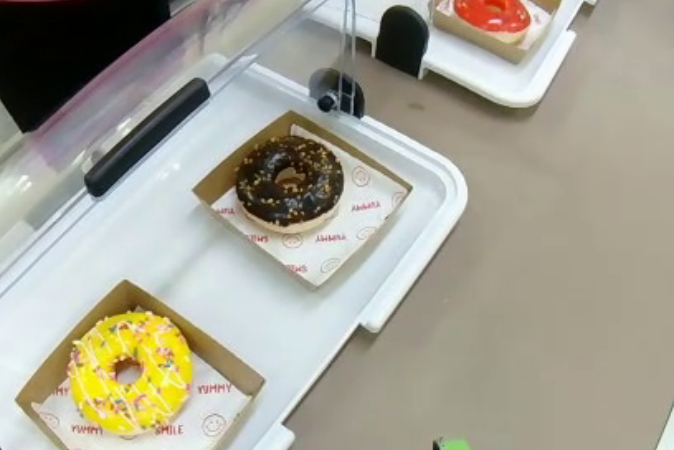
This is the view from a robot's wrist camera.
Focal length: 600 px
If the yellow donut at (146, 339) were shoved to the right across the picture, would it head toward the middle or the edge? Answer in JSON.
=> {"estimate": "the middle"}
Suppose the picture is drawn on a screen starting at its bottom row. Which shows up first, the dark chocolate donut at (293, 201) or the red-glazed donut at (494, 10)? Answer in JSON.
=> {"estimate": "the dark chocolate donut"}
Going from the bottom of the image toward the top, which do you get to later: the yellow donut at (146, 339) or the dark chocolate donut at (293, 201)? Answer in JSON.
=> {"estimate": "the dark chocolate donut"}
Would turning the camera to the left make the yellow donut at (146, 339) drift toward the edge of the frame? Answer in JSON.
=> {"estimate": "no"}
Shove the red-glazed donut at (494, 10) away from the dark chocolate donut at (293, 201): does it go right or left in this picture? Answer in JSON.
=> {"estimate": "right"}
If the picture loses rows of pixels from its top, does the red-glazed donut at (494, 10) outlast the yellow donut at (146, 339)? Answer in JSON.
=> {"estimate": "no"}
